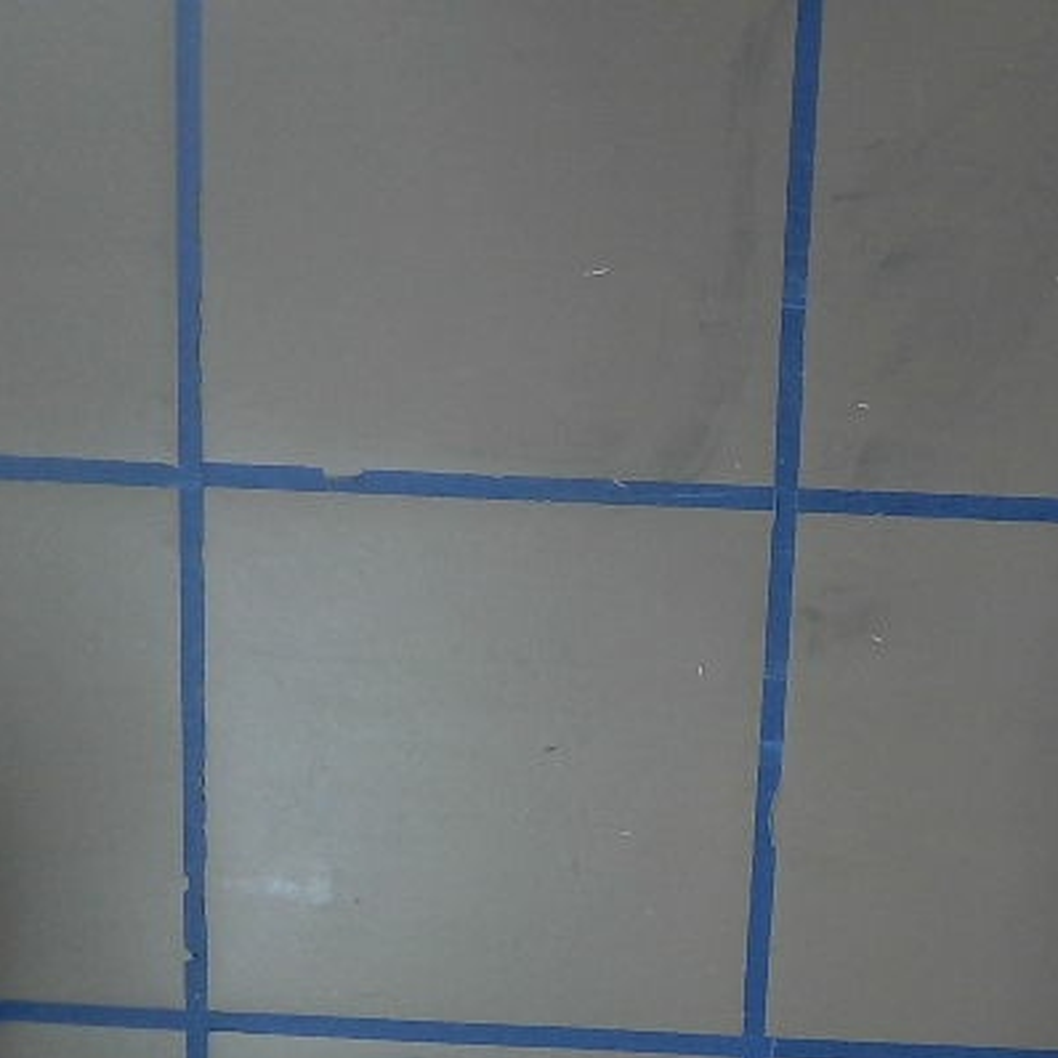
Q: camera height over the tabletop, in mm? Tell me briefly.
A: The lens's height over the tabletop is 508 millimeters.
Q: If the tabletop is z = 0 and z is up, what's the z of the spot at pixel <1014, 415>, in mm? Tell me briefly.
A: The spot at pixel <1014, 415> is 0 millimeters above the tabletop.
